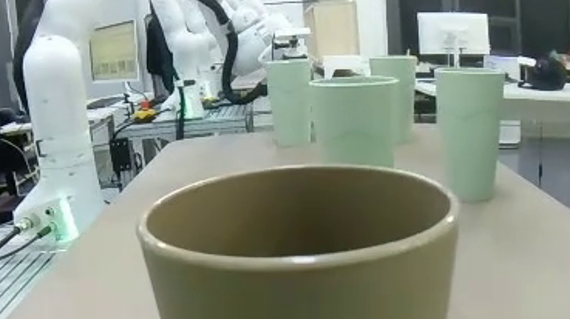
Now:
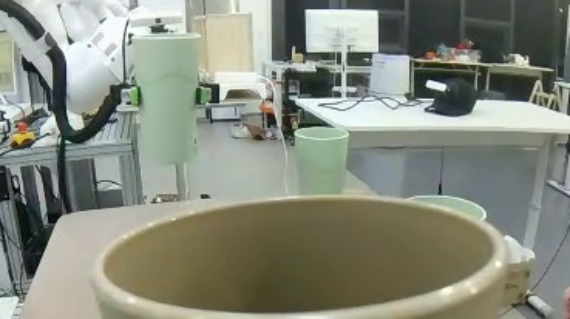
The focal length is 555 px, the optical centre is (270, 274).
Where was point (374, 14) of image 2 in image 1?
[483, 18]
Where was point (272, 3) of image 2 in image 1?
[387, 10]
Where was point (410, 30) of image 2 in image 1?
[522, 37]
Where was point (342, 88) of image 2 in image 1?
hidden
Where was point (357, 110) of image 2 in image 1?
hidden
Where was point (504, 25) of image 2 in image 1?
out of view
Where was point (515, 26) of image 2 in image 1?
out of view
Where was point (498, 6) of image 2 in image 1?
out of view
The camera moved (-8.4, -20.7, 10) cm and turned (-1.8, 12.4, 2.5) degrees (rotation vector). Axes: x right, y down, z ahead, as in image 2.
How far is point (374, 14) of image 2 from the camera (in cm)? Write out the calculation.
Match in image 1: (483, 18)
Lens distortion: too large to triangulate
Estimated depth ~ 479.4 cm
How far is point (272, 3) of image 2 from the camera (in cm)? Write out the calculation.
Match in image 1: (387, 10)
Lens distortion: too large to triangulate
Estimated depth ~ 554.8 cm
